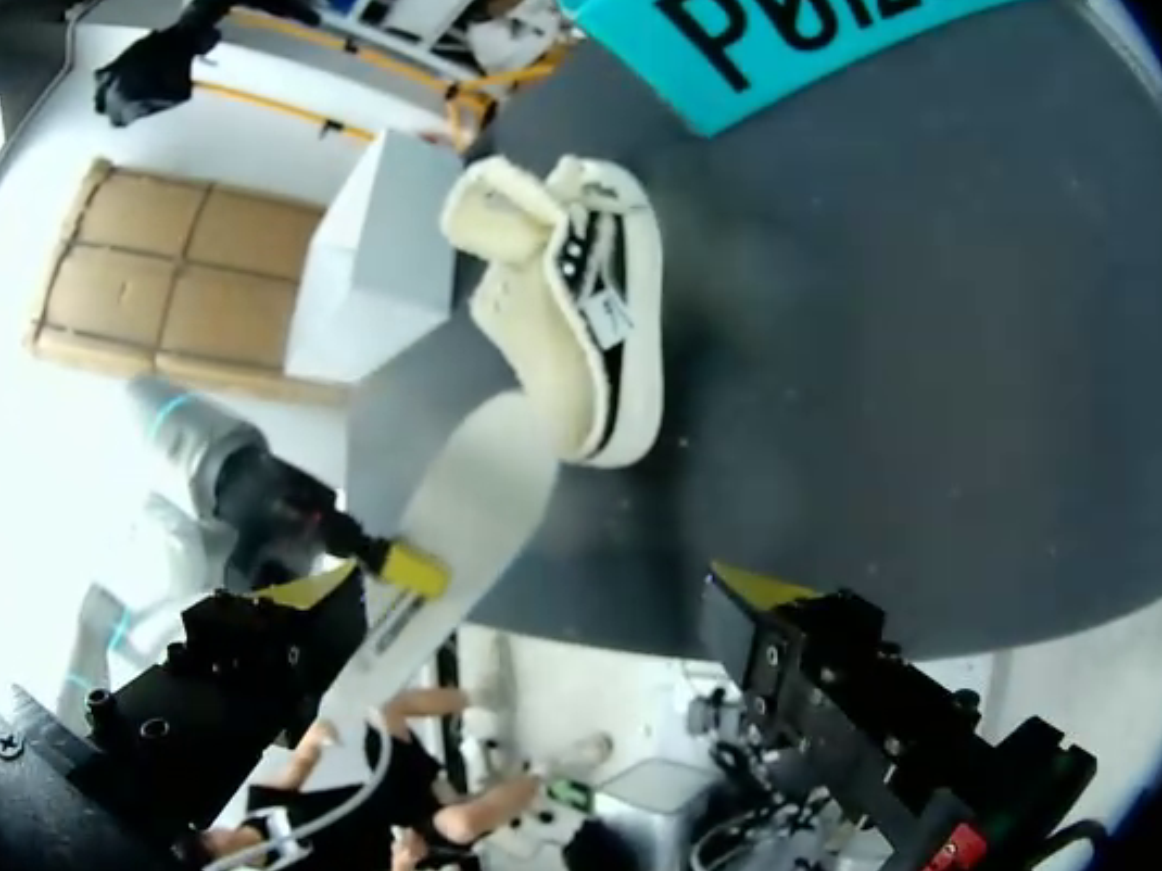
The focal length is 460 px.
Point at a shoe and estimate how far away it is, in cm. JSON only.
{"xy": [565, 300], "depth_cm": 27.5}
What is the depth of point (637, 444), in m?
0.308
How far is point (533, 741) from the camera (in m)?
1.323
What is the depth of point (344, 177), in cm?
178.5
